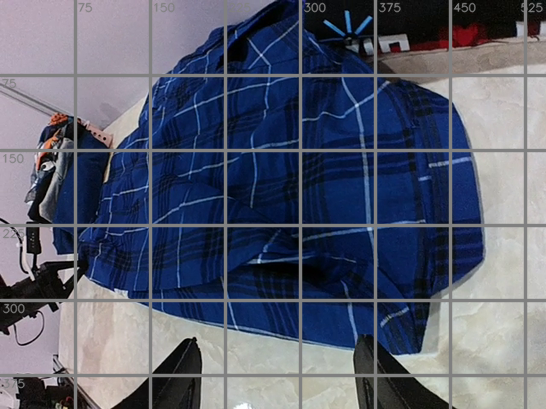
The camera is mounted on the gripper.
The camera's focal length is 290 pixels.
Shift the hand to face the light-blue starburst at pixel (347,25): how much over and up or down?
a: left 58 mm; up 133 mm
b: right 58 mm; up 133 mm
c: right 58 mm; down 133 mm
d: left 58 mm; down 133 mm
b
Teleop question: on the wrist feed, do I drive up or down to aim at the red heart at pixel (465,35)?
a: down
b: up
b
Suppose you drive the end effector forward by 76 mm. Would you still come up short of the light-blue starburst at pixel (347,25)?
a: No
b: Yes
b
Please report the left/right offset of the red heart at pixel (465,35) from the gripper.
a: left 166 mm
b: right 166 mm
b
